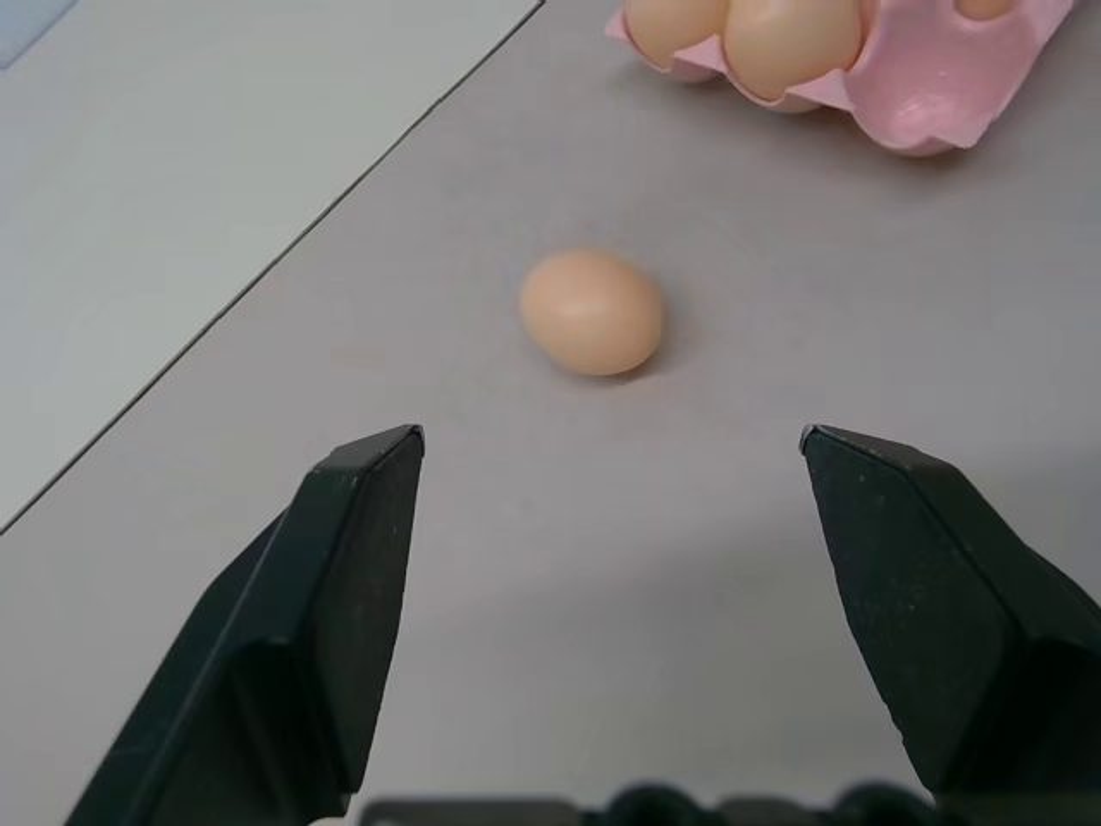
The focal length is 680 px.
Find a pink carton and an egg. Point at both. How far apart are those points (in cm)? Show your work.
Pink carton: pixel (934, 76), depth: about 21.0 cm
Egg: pixel (590, 308), depth: about 20.3 cm
Offset across the image: about 13.3 cm
Depth offset = 21.0 - 20.3 = 0.7 cm
Distance = sqrt(offset across the image^2 + depth offset^2) = sqrt(13.3^2 + 0.7^2) = 13.3 cm
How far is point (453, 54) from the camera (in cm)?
31.5
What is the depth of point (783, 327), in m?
0.208
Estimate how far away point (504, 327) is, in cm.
24.8
